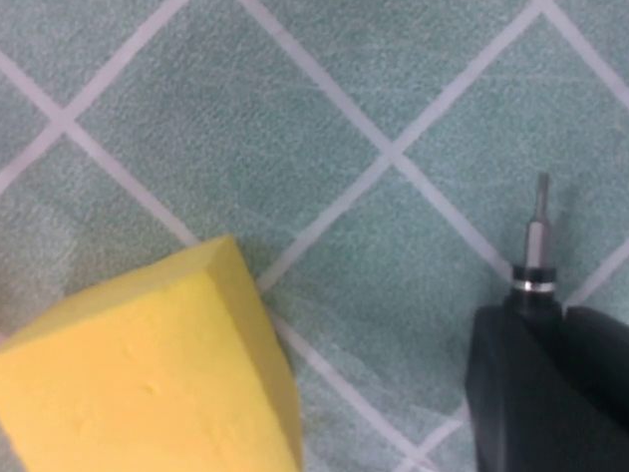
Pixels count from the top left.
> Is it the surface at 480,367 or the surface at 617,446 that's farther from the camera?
The surface at 480,367
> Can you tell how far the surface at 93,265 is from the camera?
About 12.2 centimeters
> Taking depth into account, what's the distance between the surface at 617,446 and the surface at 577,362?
About 4.1 centimeters
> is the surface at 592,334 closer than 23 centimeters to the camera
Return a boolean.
True
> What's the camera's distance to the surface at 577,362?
About 11.0 centimeters
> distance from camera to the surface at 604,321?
About 11.1 centimeters
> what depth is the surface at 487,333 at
About 10.7 centimeters
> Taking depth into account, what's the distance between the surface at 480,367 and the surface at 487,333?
About 0.7 centimeters
